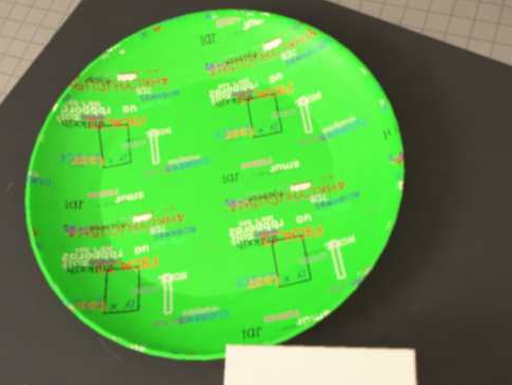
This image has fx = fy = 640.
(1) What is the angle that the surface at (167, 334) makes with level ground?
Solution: 31 degrees.
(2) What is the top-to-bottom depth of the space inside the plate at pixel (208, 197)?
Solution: 21 mm.
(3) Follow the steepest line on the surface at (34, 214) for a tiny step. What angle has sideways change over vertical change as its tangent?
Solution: 40 degrees.
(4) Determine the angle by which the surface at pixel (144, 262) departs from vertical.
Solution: 90 degrees.
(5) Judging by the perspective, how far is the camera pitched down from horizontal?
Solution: 65 degrees.
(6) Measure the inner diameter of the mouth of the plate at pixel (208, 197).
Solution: 214 mm.
